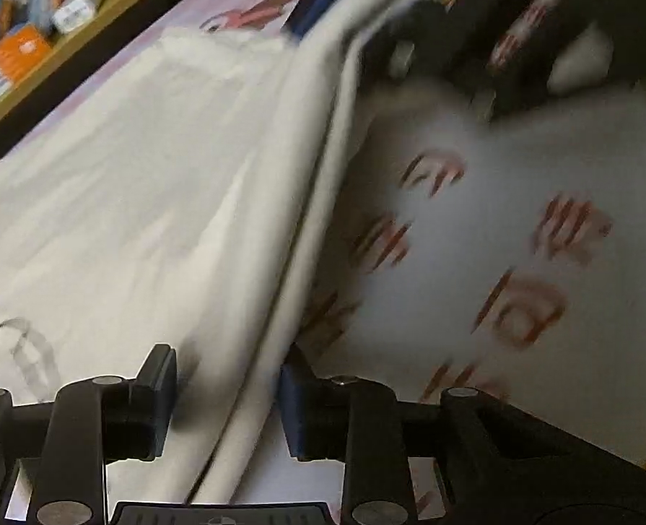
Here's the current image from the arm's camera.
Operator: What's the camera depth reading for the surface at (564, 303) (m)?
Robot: About 0.160 m.
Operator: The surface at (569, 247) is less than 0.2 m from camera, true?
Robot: Yes.
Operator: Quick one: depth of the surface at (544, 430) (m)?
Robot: About 0.083 m.
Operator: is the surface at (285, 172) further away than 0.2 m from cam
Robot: No.
